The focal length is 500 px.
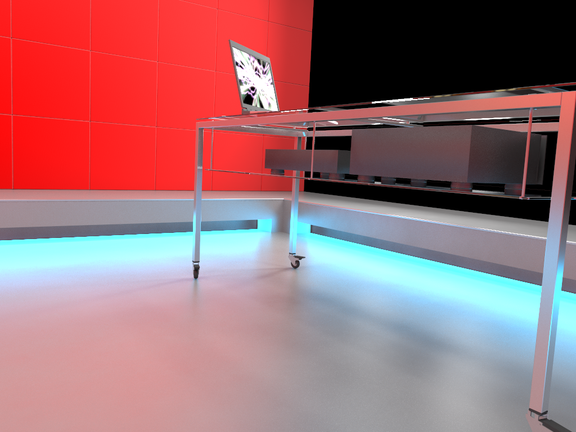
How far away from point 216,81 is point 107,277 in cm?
248

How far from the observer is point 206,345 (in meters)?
1.41

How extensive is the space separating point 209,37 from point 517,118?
3.17 metres

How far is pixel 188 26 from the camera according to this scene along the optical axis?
398 centimetres

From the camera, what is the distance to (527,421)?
3.18 feet

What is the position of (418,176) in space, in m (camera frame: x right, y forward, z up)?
(0.36, 1.36, 0.11)

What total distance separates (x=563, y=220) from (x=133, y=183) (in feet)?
11.2

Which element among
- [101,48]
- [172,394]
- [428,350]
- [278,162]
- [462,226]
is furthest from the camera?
[101,48]

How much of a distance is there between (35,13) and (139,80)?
797mm

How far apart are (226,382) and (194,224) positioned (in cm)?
108

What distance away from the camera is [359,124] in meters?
1.96

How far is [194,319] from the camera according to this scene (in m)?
1.63

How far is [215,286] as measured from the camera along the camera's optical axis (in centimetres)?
206

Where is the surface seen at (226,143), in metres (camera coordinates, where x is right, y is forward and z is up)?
(-0.53, 4.30, 0.62)

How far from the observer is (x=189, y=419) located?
1.00 metres

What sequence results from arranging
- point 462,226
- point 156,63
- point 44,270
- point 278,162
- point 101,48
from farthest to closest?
1. point 156,63
2. point 101,48
3. point 462,226
4. point 44,270
5. point 278,162

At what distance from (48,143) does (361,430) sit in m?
3.22

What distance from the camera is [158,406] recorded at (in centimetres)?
105

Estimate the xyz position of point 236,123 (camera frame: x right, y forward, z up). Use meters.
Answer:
(-0.19, 1.85, 0.34)

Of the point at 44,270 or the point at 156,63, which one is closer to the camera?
the point at 44,270

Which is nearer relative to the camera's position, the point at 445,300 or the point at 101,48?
the point at 445,300

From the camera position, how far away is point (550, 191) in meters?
1.37

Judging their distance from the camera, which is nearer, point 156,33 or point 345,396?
point 345,396
